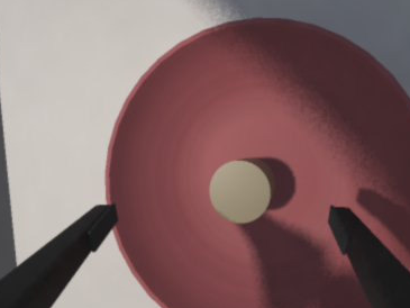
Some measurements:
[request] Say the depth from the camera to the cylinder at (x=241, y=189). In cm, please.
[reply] 14.8cm
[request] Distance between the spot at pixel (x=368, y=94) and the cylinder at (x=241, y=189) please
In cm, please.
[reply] 8.9cm
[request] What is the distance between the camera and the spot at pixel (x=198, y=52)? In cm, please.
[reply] 16.2cm
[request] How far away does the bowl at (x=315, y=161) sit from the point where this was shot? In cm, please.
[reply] 16.5cm
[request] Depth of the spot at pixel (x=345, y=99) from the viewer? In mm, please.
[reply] 145mm
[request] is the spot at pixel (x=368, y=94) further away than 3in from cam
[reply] yes
